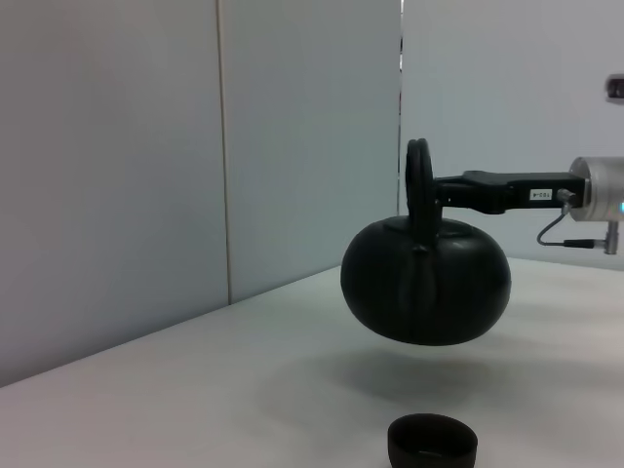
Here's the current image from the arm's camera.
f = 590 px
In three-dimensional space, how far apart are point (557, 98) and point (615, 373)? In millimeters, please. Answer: 472 mm.
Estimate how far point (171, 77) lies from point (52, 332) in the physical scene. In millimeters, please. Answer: 273 mm.
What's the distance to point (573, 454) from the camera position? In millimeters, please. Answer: 380 mm.
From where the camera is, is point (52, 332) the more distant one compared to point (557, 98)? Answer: Nope.
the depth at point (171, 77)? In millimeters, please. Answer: 605 mm.
